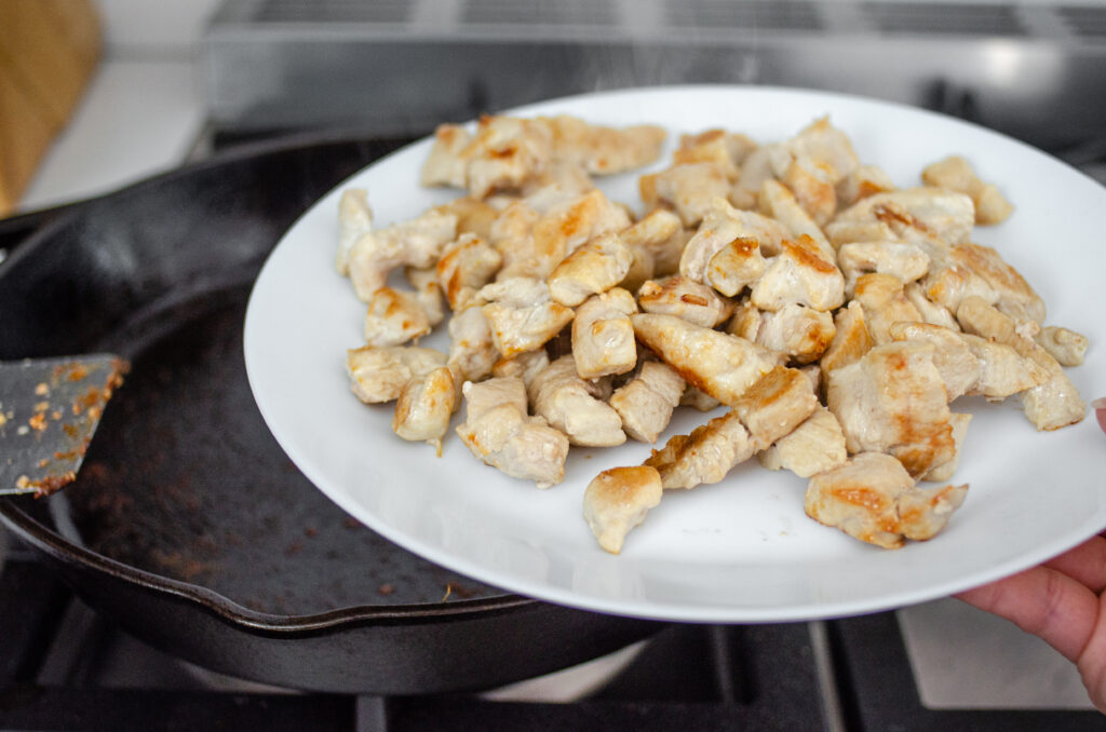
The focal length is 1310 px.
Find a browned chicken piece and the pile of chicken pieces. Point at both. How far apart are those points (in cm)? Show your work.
Browned chicken piece: pixel (879, 501), depth ≈ 35.0 cm
Pile of chicken pieces: pixel (701, 315), depth ≈ 40.4 cm
Difference in the image plane ≈ 6.7 cm
Depth difference = 40.4 − 35.0 = 5.4 cm
Total distance = √(difference in the image plane² + depth difference²) = √(6.7² + 5.4²) = 8.6 cm
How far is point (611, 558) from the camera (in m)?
0.353
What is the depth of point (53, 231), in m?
0.531
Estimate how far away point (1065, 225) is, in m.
0.442
